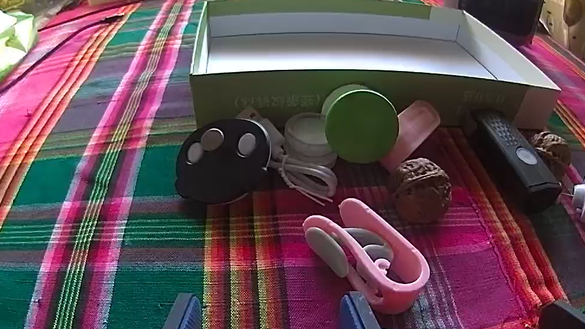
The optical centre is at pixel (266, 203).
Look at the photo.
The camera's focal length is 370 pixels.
### The camera defines the axes x right, y down, z forward. What's the position of the black remote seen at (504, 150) relative to it in m?
(0.118, -0.030, 0.154)

### From the gripper camera's point of view, where exactly is the pink clip? Please answer with x, y, z in m using the axes x right, y down, z forward.
(0.039, 0.014, 0.125)

### Provide the 3D position vector of the green lid in the camera's frame, axes x right, y down, z forward, in m.
(0.039, -0.040, 0.150)

